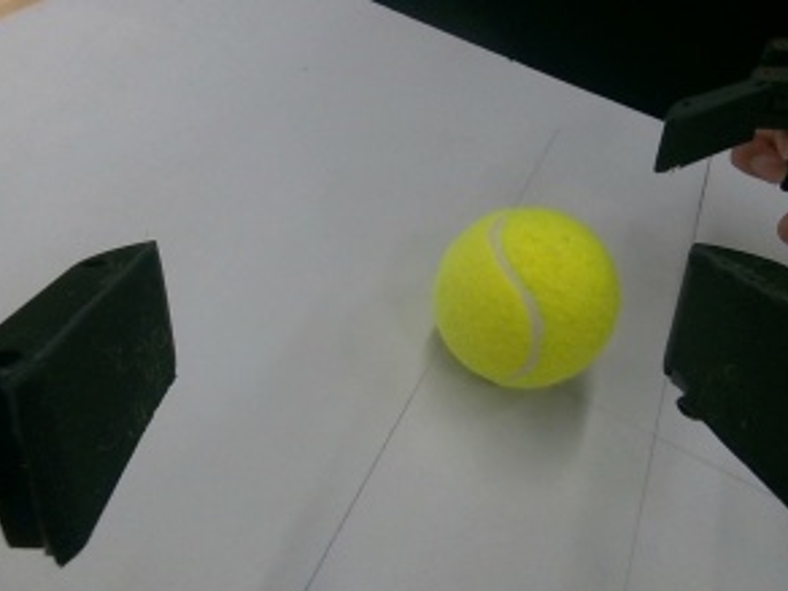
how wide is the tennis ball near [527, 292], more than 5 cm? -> Yes
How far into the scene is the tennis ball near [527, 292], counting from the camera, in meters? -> 0.188
